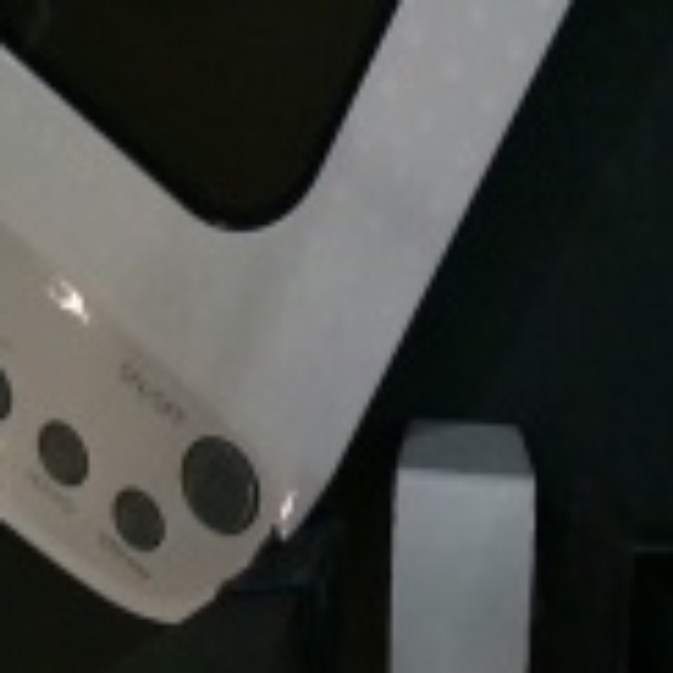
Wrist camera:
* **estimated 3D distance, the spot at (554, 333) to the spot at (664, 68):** 1.4 inches
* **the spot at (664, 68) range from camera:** 5.3 inches
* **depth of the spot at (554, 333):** 5.5 inches
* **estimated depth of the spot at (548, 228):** 5.5 inches
